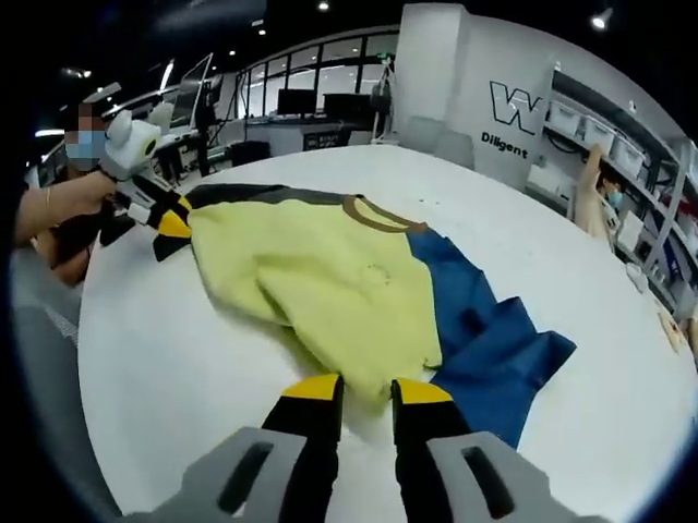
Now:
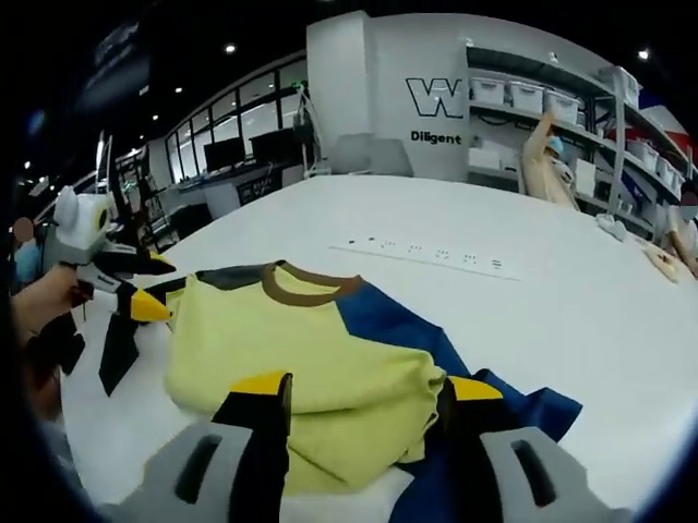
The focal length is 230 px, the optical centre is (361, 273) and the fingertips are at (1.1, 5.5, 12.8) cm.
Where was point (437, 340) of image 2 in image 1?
[477, 279]
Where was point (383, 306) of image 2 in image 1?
[441, 246]
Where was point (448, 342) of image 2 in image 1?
[486, 282]
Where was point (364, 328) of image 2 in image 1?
[426, 256]
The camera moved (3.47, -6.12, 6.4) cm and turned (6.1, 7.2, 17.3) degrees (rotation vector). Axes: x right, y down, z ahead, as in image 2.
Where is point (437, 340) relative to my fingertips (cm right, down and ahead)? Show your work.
Same point in image 1: (477, 279)
Lens distortion: too large to triangulate
Depth: about 19.2 cm
Right of the camera: about 6.8 cm
Down from the camera: about 6.0 cm
From the fingertips = (right, down, depth) - fingertips = (6.8, 6.0, 19.2) - (1.1, 5.5, 12.8) = (5.7, 0.5, 6.4) cm
Between the fingers? no
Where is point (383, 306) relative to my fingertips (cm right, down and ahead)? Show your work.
Same point in image 1: (441, 246)
Lens distortion: small
Corrected for the turn = (441, 246) rotated by (-6.1, -7.2, -17.3) degrees = (402, 253)
Parallax in y = 253 - 306 = -53 px
Pixels from centre = 253 - 273 = -20 px
Depth = (focal length * move down - pixels from centre * move ahead) / parallax = (230 * (-6.12) - (-20) * 6.4) / (-53) = (-1407.6 - (-128)) / (-53) = -1279.6 / (-53) = 24.1 cm
Right of the camera = (x - centre x) * depth / focal length = (383 - 361) * 24.1 / 230 = 2.3 cm
Down from the camera = (y - centre y) * depth / focal length = (306 - 273) * 24.1 / 230 = 3.5 cm
From the fingertips = (right, down, depth) - fingertips = (2.3, 3.5, 24.1) - (1.1, 5.5, 12.8) = (1.2, -2.0, 11.3) cm
Between the fingers? no
